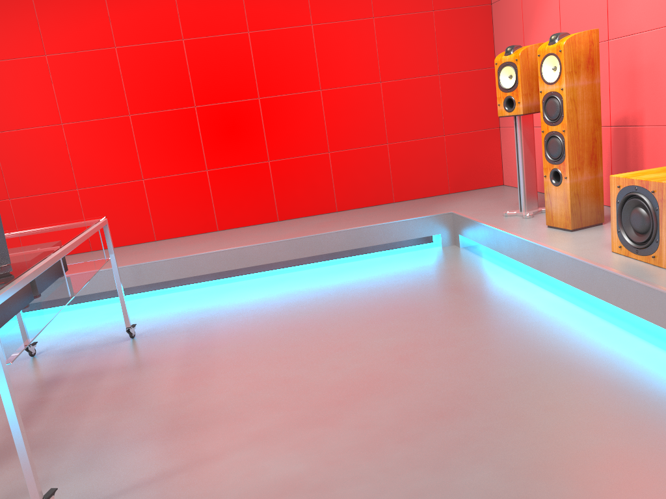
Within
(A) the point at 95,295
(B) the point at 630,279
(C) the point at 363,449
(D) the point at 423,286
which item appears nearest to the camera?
(C) the point at 363,449

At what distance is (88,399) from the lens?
2.48 m

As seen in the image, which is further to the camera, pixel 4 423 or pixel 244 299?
pixel 244 299

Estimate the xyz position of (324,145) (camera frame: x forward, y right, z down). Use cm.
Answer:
(473, -7, -86)

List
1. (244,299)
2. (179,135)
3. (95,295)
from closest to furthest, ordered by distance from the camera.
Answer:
(244,299), (95,295), (179,135)

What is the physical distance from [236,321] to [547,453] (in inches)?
76.3

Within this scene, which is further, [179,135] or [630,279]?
[179,135]

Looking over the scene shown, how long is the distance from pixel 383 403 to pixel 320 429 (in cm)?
26

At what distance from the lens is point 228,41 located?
4445 mm

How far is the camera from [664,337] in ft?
7.60

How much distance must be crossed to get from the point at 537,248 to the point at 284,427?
5.61 ft

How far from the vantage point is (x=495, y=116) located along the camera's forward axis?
16.2 ft

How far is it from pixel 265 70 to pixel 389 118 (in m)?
1.08

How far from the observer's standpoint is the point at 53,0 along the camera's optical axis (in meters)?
4.18

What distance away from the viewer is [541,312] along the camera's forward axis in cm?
274

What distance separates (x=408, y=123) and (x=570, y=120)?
75.8 inches

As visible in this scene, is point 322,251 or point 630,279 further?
point 322,251

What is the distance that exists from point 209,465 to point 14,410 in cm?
61

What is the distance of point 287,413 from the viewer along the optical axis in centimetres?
212

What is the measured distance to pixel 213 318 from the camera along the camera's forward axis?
3.34 m

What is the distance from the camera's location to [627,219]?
2558 millimetres

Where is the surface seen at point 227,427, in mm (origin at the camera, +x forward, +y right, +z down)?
(2081, -379, 644)

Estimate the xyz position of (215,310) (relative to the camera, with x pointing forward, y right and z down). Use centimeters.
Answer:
(347, -71, 37)
